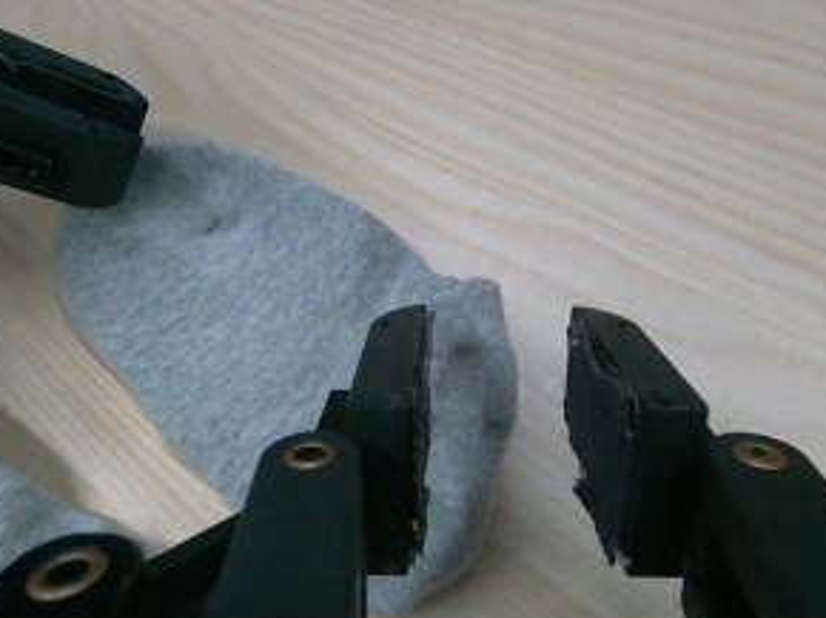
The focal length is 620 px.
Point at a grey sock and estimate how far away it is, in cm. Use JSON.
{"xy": [232, 277], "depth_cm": 17.5}
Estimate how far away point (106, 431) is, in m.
0.161
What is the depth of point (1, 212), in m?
0.207
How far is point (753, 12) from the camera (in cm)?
21.3
